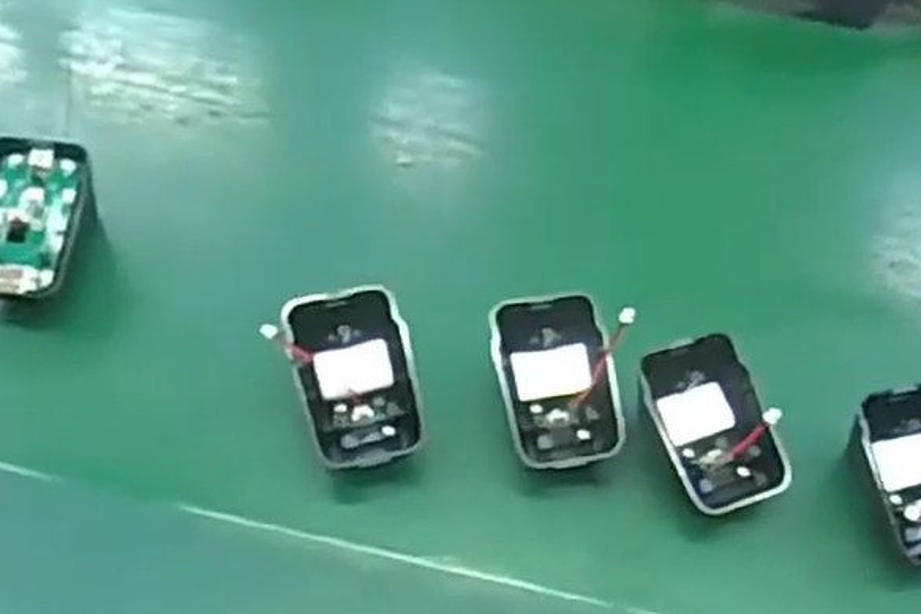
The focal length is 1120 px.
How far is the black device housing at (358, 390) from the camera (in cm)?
44.2
